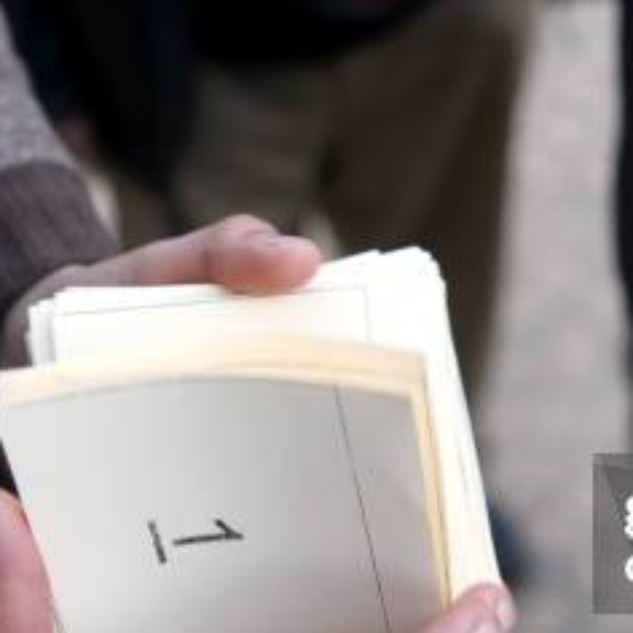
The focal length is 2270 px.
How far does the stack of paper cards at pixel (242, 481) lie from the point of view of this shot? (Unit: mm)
552 millimetres
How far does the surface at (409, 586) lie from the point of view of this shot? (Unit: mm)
571 millimetres
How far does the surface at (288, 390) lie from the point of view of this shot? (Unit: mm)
532 millimetres
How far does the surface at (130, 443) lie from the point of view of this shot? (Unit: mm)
541 millimetres
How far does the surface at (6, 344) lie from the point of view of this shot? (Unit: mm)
689 millimetres
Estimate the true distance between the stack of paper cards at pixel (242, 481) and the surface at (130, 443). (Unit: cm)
3.0 centimetres
